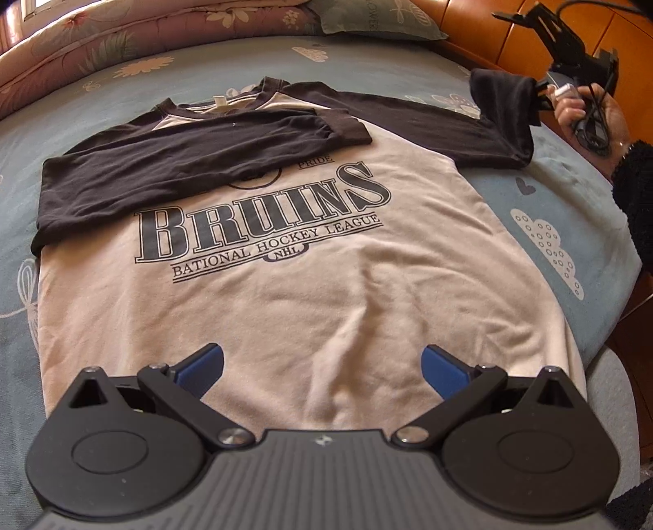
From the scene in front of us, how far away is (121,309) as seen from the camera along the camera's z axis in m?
0.175

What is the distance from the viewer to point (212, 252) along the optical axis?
21.9cm

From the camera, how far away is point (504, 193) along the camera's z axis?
0.325 metres

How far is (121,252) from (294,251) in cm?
14.0

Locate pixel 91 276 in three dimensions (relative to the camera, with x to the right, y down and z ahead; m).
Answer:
(-0.184, 0.001, 0.190)

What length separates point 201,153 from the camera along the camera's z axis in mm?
287

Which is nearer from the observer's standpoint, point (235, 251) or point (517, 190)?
point (235, 251)

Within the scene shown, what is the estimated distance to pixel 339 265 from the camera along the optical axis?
0.223m

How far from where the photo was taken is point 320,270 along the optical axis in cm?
21.8

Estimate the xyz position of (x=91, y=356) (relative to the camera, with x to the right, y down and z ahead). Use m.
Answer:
(-0.158, 0.056, 0.157)

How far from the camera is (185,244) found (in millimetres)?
221

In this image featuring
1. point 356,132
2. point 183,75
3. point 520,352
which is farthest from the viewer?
point 183,75

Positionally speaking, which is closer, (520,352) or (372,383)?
(372,383)

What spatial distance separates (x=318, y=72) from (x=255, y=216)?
39.6cm

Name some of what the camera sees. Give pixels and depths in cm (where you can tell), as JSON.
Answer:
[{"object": "cream sweatshirt", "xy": [309, 285], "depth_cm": 21.0}, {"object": "wooden headboard", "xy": [509, 33]}]

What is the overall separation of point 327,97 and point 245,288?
0.325 meters

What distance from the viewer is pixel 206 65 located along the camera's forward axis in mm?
476

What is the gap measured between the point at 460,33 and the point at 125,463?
113.6 cm
